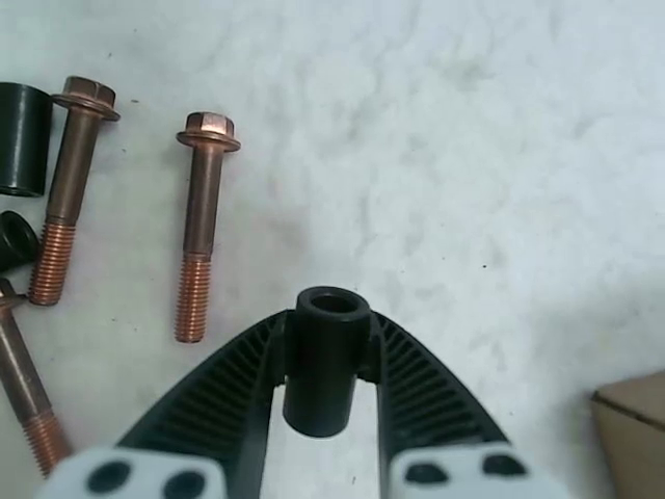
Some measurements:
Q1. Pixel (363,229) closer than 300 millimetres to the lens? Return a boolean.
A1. True

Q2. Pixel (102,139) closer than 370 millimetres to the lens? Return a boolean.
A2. True

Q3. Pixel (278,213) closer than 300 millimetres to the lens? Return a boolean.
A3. True

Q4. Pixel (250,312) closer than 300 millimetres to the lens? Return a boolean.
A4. True

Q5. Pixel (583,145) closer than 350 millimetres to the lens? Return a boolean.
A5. True

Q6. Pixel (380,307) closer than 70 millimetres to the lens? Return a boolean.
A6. False

